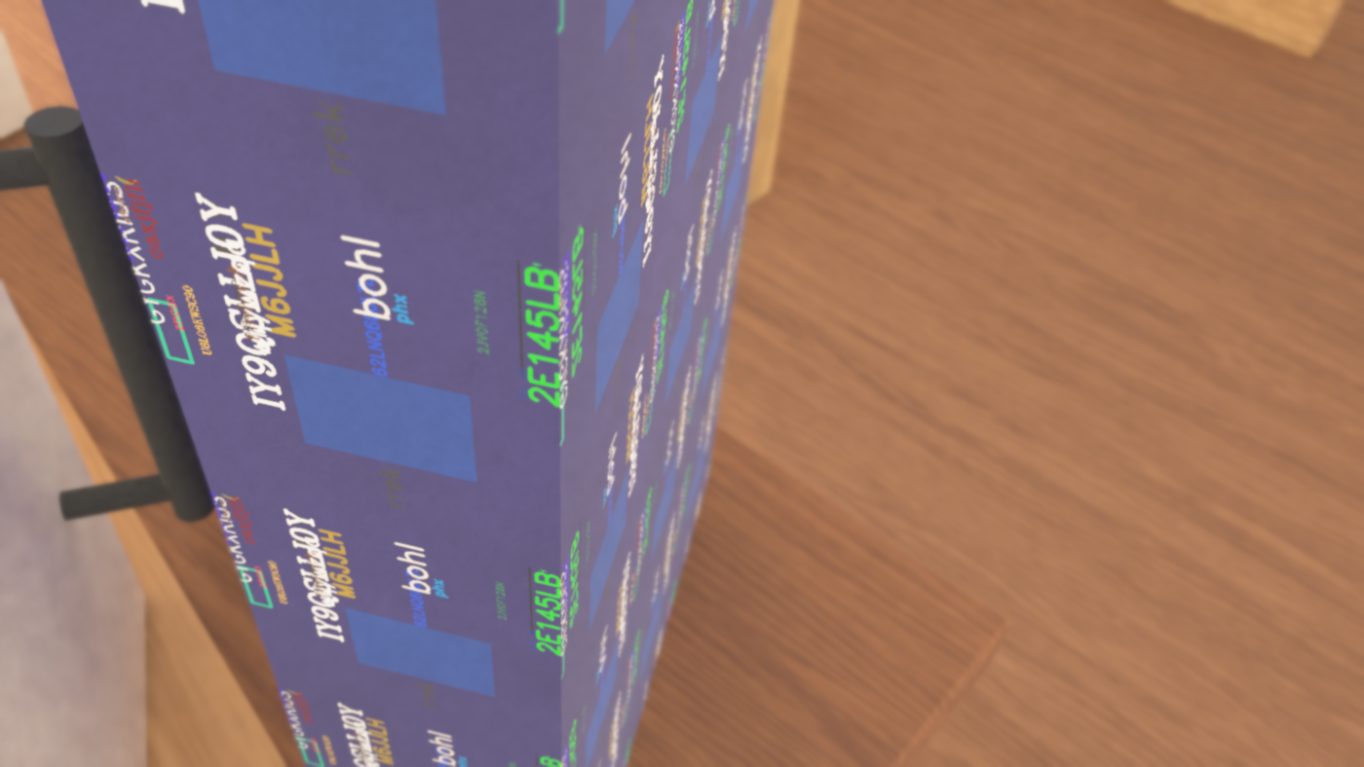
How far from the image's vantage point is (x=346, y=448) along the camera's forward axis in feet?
0.532

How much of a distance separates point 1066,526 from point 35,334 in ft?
4.298

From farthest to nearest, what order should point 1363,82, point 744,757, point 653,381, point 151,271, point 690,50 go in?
point 1363,82, point 744,757, point 653,381, point 690,50, point 151,271

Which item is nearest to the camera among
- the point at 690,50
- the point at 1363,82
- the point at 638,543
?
the point at 690,50

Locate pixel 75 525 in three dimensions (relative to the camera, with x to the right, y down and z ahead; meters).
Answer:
(-0.161, 0.038, 0.309)

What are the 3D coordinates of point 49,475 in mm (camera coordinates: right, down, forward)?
(-160, 23, 293)

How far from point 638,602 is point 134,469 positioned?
23.0cm

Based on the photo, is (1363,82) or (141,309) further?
(1363,82)

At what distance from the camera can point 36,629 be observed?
0.260m

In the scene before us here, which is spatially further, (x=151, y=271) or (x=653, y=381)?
(x=653, y=381)

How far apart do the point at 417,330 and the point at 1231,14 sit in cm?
276.0

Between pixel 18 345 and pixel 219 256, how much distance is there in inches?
7.17

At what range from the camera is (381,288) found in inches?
5.45

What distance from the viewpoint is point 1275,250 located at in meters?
1.962

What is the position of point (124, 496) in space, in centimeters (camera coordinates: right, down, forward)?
(-14.5, 2.9, 30.1)

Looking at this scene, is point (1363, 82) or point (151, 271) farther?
point (1363, 82)

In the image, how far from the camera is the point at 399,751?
0.746ft

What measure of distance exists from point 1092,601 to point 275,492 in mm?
1402

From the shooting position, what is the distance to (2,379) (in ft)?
0.882

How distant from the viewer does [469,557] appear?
17.4cm

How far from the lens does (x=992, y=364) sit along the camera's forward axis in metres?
1.716

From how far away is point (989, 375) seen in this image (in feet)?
5.575

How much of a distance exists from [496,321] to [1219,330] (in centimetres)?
187.8
